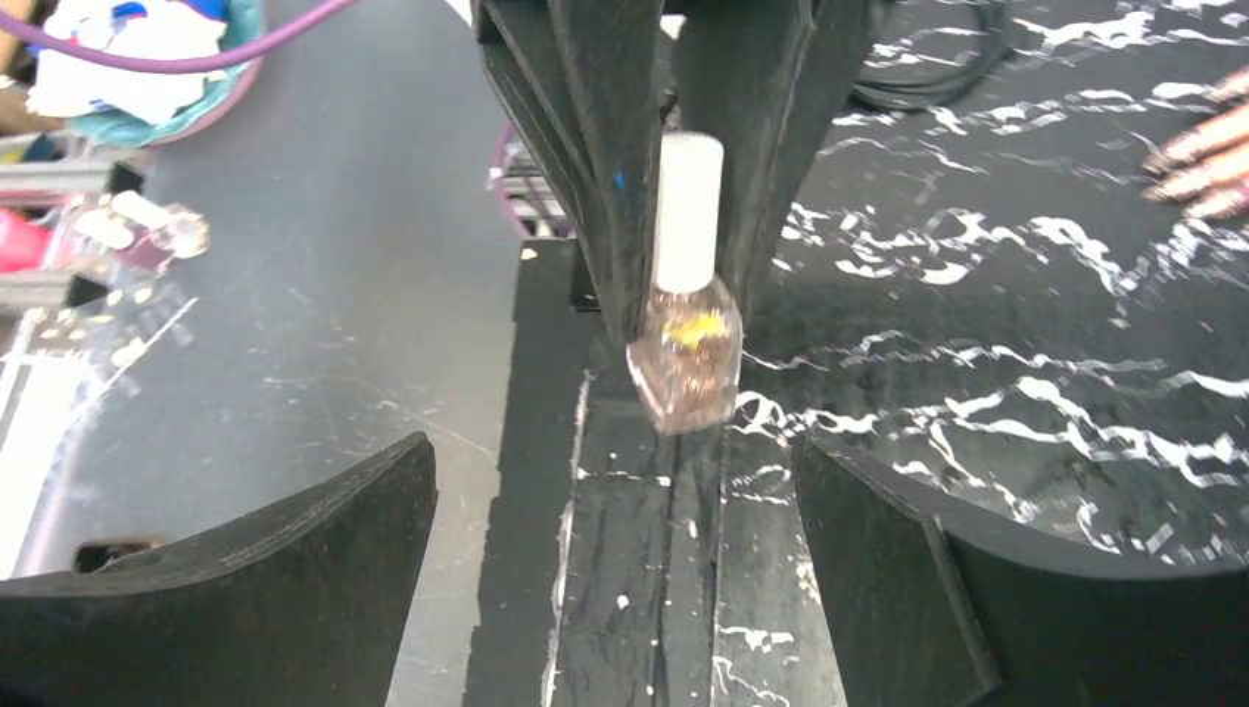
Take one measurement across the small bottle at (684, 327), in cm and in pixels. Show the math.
Real span ~ 7.0 cm
Opposite edges: (684, 133), (684, 432)
Span in pixels = 432 - 133 = 299 px
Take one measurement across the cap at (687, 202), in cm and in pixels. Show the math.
Real span ~ 3.4 cm
Opposite edges: (681, 291), (693, 133)
Span in pixels = sqrt((693 - 681)**2 + (291 - 133)**2) = 158 px
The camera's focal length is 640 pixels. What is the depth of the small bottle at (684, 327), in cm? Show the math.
Distance = focal length * real span / span in pixels = 640 * 7.0 / 299 = 15.0 cm
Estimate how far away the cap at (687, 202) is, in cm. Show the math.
Distance = focal length * real span / span in pixels = 640 * 3.4 / 158 = 13.8 cm
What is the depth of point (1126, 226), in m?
0.393
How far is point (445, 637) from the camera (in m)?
0.407
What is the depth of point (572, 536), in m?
0.410
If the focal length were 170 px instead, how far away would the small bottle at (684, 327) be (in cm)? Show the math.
Distance = focal length * real span / span in pixels = 170 * 7.0 / 299 = 4.0 cm
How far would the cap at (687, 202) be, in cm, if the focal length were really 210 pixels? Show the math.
Distance = focal length * real span / span in pixels = 210 * 3.4 / 158 = 4.5 cm
